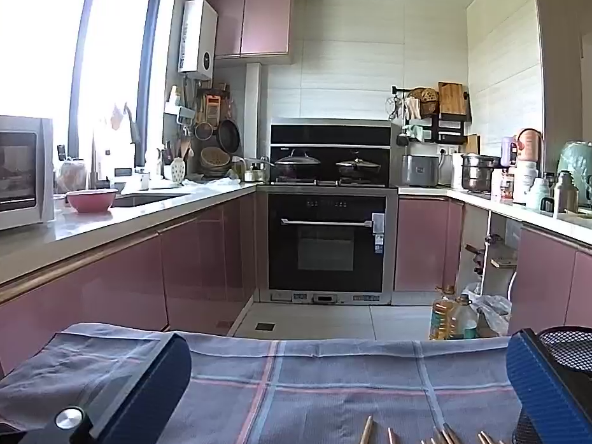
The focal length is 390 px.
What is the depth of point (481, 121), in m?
2.669
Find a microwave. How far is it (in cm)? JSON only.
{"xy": [16, 195], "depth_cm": 61.5}
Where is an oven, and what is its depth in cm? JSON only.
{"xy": [328, 241], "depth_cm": 249.0}
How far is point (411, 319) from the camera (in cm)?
235.0
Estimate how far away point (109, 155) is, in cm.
140.8
